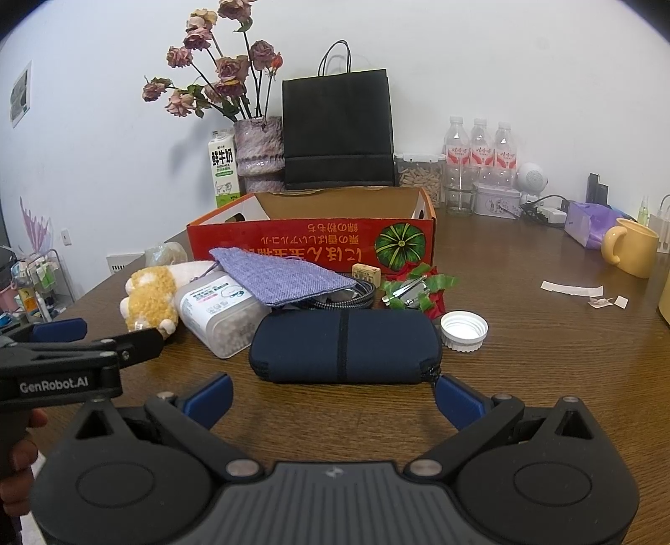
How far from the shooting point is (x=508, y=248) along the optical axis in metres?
0.442

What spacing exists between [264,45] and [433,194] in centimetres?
51.8

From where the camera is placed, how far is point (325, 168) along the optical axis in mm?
677

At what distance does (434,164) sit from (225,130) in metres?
0.552

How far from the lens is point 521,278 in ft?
1.145

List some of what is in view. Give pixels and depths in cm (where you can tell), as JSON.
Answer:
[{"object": "white cap", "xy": [464, 330], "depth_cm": 24.2}, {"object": "yellow mug", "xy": [632, 247]}, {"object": "dark blue zip case", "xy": [344, 346], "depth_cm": 21.8}]

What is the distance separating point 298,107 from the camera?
621mm

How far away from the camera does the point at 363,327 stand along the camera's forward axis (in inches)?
9.14

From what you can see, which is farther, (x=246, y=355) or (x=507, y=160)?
(x=507, y=160)

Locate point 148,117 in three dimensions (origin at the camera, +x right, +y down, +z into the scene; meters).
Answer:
(-0.648, -0.643, 0.797)

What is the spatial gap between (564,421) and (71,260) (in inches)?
76.45

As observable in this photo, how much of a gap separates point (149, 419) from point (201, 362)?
0.189 metres

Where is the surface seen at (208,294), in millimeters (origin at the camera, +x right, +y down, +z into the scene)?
(-115, -8, 267)

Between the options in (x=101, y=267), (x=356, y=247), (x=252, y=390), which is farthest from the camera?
(x=101, y=267)

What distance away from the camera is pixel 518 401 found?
0.082 m

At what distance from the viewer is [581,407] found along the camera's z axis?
0.232 feet

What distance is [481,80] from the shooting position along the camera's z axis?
565 mm

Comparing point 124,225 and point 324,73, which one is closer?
point 324,73
